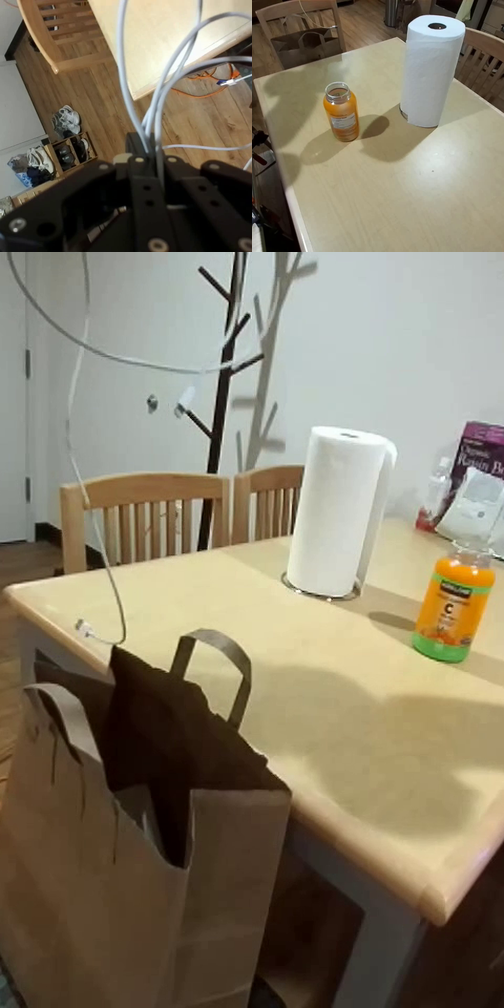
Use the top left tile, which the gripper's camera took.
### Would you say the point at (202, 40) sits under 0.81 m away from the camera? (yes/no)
Yes

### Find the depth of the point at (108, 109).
The point at (108, 109) sits about 2.00 m away.

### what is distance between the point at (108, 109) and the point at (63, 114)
approx 0.49 m

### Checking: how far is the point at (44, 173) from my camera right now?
About 1.97 m from the camera.

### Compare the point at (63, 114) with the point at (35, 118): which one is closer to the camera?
Going with the point at (63, 114).

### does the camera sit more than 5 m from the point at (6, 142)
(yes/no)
No

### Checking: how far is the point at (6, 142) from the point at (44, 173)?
Straight line: 0.77 m.

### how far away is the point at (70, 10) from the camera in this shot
I'd estimate 1.02 m.

